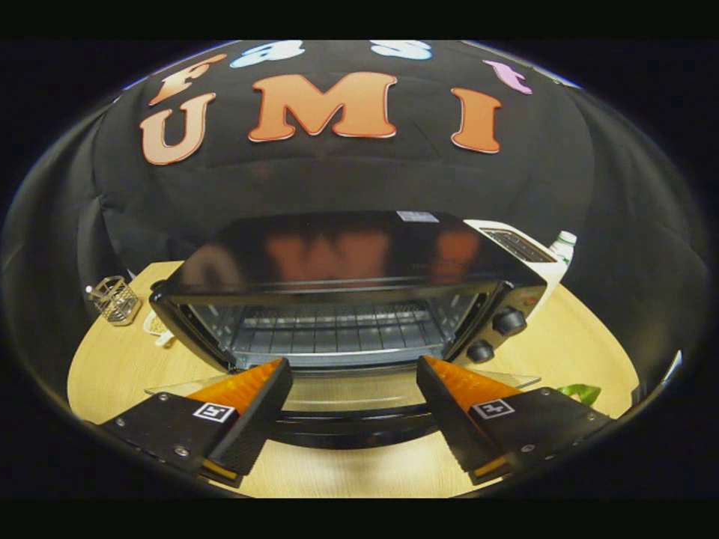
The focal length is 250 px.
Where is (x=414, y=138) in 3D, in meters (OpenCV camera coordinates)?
(0.159, -0.431, 0.597)

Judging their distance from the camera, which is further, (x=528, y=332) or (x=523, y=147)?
(x=523, y=147)

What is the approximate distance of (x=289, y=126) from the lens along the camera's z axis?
553mm

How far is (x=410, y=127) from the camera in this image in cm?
57.7

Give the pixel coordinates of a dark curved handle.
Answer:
(355, 433)

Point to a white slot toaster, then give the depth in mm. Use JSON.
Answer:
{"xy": [522, 250], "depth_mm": 369}

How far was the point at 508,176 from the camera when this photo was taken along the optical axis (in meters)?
0.662

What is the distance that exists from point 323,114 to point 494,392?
0.736m

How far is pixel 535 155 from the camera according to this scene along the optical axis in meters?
0.612

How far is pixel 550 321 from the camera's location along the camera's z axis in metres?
0.416

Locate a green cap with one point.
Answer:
(564, 245)

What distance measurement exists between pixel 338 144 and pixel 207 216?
49.1 cm

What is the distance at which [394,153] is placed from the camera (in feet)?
2.044

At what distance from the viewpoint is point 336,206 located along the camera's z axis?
70.5cm

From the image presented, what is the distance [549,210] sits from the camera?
2.402 ft

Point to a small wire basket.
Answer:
(113, 300)

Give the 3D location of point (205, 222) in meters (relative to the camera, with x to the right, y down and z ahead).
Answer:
(-0.515, -0.187, 0.696)

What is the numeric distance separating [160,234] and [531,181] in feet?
4.542

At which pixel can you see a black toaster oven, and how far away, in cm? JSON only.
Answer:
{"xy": [347, 300], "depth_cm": 18.6}

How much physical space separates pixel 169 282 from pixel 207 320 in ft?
0.203

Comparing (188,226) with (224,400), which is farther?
(188,226)
